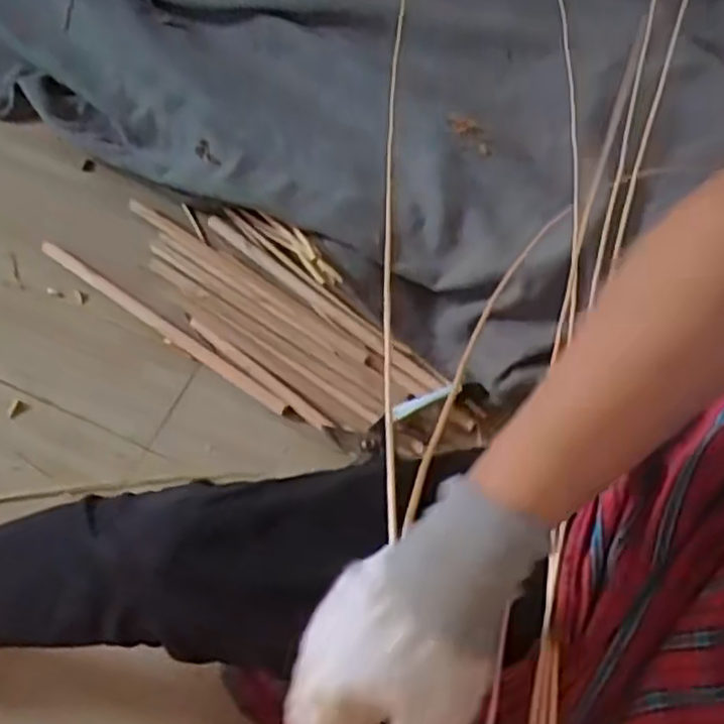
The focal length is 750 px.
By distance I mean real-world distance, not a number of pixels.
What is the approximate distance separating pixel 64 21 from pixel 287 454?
68.3 centimetres

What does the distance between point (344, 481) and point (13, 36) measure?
2.849 ft

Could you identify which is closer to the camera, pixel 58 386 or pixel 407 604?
pixel 407 604

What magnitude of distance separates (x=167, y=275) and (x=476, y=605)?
2.245 ft

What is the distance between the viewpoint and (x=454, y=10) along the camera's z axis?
2.970ft

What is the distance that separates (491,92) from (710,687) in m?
0.688

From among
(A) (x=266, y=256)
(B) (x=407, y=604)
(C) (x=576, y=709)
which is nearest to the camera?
(B) (x=407, y=604)

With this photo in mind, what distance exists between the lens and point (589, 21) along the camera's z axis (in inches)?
38.53

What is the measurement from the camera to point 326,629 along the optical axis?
13.31 inches

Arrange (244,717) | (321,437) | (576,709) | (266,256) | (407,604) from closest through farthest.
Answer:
1. (407,604)
2. (576,709)
3. (244,717)
4. (321,437)
5. (266,256)

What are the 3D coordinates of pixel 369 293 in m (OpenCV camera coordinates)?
(0.009, -0.078, 0.867)

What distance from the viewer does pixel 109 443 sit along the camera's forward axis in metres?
0.808

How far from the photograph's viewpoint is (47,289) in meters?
0.883

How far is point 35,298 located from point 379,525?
2.014 ft

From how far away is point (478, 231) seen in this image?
83.6 centimetres

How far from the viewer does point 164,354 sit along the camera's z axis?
0.859 m

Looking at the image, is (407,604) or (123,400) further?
(123,400)

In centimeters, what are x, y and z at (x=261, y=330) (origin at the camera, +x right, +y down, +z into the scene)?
(-11.5, -3.6, 86.1)

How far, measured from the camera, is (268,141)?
0.910 m

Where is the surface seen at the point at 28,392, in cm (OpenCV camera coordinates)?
(-36.8, 3.4, 83.2)

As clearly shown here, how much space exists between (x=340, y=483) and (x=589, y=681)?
0.175 meters

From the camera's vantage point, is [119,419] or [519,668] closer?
[519,668]

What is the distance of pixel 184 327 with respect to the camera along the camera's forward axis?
87.1 centimetres
